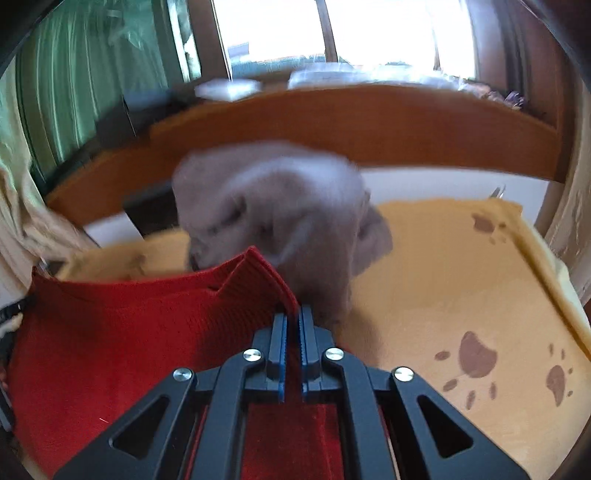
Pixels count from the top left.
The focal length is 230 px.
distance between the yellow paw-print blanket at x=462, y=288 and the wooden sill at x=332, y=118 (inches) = 8.9
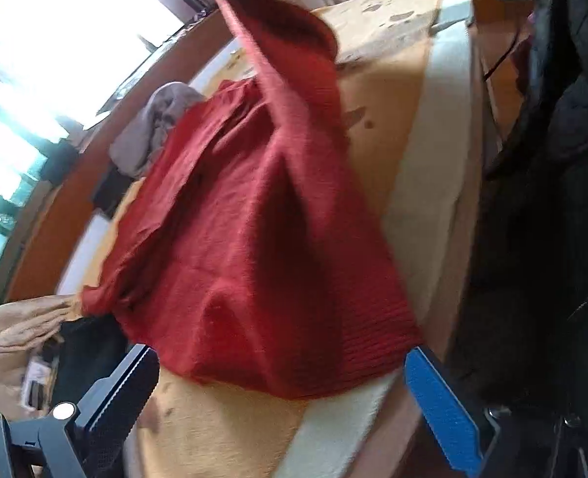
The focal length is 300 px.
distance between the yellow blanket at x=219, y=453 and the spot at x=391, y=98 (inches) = 13.2
